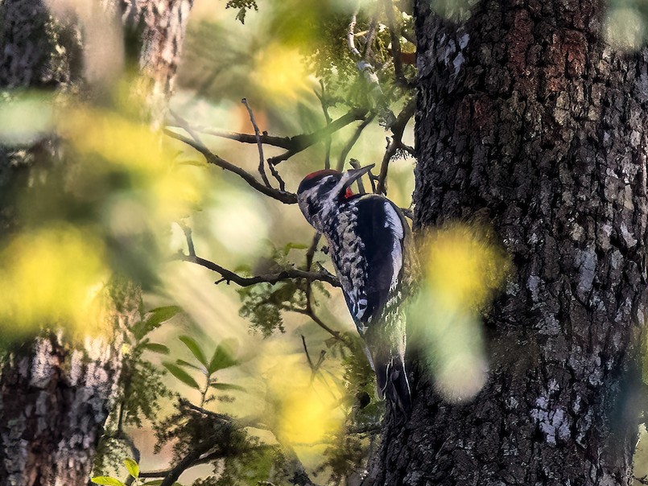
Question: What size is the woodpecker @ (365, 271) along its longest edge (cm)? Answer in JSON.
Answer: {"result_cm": 20.2}

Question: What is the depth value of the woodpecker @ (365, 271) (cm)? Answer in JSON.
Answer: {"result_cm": 106.3}

